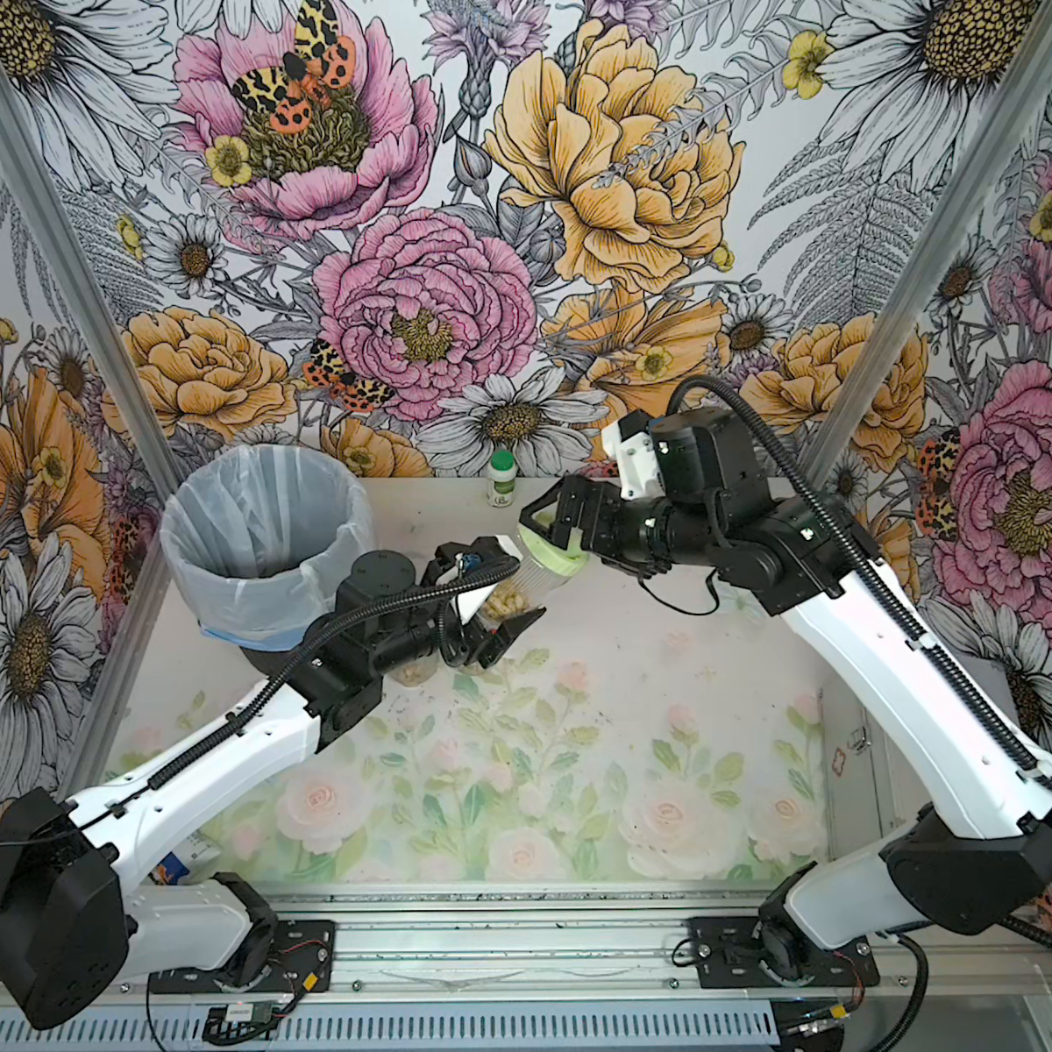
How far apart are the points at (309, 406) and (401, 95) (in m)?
0.493
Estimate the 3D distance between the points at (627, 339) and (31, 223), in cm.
84.5
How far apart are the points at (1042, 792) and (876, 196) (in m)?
0.809
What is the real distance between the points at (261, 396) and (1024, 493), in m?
1.086
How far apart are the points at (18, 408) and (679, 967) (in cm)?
103.7
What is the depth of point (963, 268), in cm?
89.4
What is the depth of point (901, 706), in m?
0.433
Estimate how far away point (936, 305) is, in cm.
94.6
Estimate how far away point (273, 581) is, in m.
0.764
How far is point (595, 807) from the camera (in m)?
0.865
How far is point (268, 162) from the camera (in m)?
0.852
